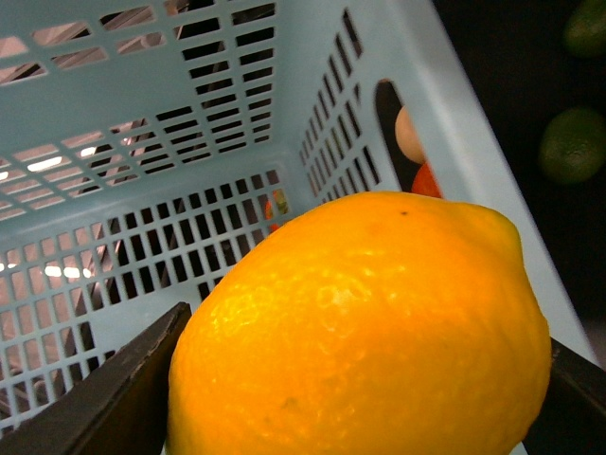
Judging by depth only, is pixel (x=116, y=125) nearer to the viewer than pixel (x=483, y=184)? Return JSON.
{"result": false}

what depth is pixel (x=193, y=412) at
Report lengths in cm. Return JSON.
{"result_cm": 7}

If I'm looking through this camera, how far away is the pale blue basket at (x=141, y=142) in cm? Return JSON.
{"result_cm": 25}

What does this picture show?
A gripper holds a shiny orange-yellow object over a pale blue-grey slotted crate, with a few other colourful and dark green items visible beyond its side.

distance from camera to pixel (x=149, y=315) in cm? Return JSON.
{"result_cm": 29}

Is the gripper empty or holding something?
The gripper is holding something.

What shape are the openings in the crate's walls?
They are elongated slots with rounded ends.

